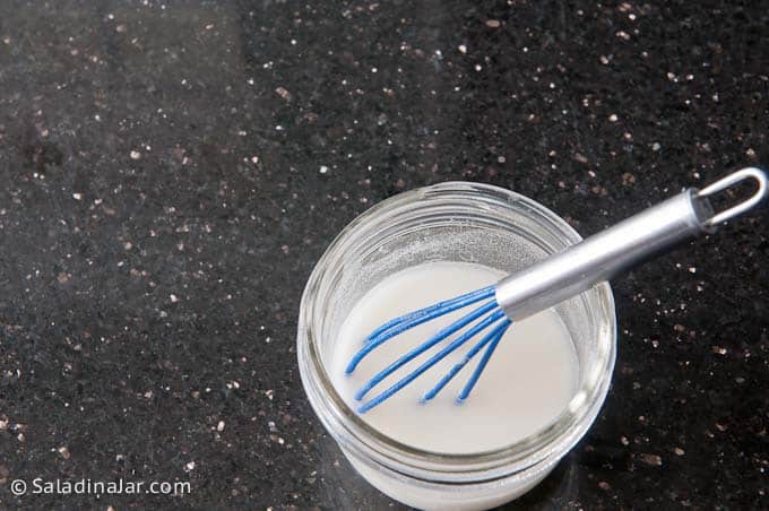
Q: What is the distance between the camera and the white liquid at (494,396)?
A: 19.3 inches.
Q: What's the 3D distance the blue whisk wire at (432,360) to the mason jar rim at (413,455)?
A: 1.3 inches.
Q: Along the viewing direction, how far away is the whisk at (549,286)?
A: 17.4 inches.
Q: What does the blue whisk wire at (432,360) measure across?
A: 0.1 inches.
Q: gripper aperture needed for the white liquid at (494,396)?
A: 2.7 inches.
